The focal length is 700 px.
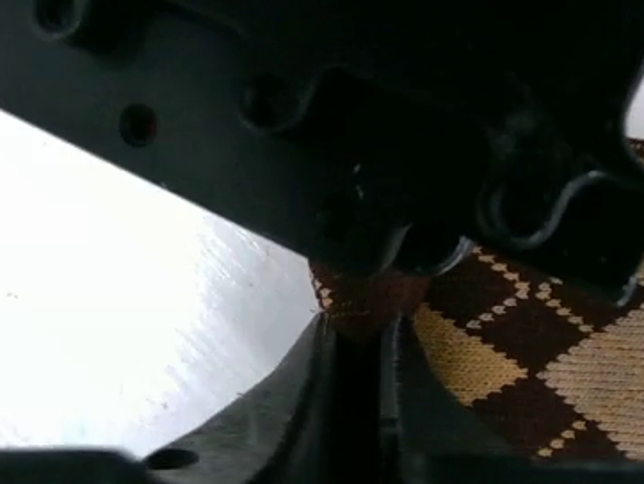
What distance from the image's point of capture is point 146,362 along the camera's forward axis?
0.162 m

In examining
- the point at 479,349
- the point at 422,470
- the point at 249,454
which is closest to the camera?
the point at 422,470

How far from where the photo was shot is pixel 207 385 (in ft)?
0.530

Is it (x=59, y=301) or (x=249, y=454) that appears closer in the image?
(x=249, y=454)

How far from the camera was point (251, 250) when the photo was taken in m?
0.162

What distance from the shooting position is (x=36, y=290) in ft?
0.534

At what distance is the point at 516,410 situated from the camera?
0.151 meters

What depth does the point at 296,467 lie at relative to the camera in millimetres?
73

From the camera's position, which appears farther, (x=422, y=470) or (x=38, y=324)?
(x=38, y=324)

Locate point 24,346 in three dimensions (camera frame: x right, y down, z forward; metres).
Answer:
(-0.066, 0.023, 0.163)

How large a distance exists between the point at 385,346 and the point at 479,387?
0.132 ft

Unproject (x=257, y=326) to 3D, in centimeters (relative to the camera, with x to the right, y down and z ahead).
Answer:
(-1.5, 1.9, 16.2)

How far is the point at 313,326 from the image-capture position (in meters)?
0.136

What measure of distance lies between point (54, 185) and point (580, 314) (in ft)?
0.400

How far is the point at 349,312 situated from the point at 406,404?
0.135ft

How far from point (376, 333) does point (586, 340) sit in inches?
2.08

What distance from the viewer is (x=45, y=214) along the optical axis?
0.535 ft

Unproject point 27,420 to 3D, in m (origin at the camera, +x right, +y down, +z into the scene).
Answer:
(-0.066, 0.040, 0.162)

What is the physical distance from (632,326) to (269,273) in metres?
0.083

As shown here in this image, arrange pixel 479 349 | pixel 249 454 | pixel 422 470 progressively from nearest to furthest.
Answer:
pixel 422 470 < pixel 249 454 < pixel 479 349

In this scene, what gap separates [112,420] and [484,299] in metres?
0.088

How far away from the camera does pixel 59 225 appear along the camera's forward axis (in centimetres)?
16.3

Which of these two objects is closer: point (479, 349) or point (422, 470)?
point (422, 470)
